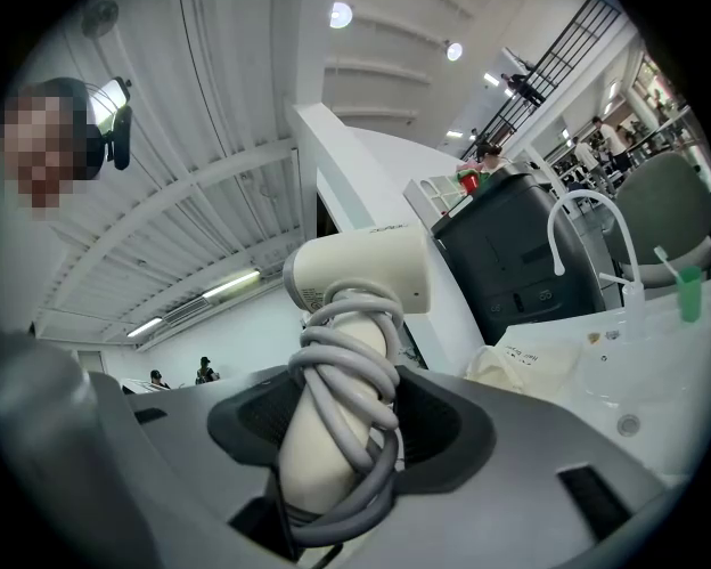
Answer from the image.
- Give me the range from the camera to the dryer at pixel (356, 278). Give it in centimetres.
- 10.5 centimetres
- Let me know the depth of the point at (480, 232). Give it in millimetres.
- 615 millimetres
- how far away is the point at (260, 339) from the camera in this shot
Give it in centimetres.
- 351.5 centimetres
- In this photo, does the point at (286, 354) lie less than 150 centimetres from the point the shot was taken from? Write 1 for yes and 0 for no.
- 0
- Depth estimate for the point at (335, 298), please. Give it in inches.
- 4.2 inches
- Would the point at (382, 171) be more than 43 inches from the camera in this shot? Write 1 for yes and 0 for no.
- 0
